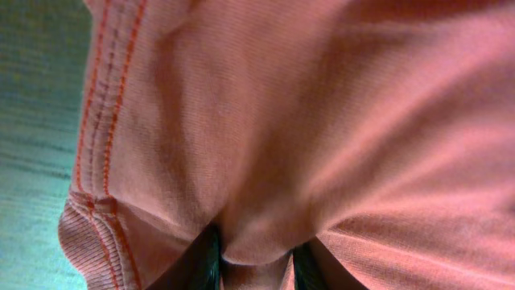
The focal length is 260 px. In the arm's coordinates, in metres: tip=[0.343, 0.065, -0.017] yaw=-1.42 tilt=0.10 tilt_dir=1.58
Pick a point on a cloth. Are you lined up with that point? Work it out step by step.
Cloth: pixel (302, 120)
Going straight down, the gripper lands at: (255, 237)
Gap right in the image ≈ 0.014 m
Gap up in the image ≈ 0.043 m
Image right, in the arm's axes = (cos(yaw), sin(yaw)) = (cos(-1.42), sin(-1.42)) = (0.150, -0.989)
Image up, in the arm's axes = (-sin(yaw), cos(yaw)) = (0.989, 0.150)
Move = gap right · image right + gap up · image up = 0.014 · (0.150, -0.989) + 0.043 · (0.989, 0.150) = (0.045, -0.007) m
Goal = tip + move = (0.343, 0.065) + (0.045, -0.007) = (0.388, 0.058) m
Length of the move = √(0.045² + (-0.007)²) = 0.046 m
Lined up (within 0.02 m)? 0.046 ≥ 0.02, so no
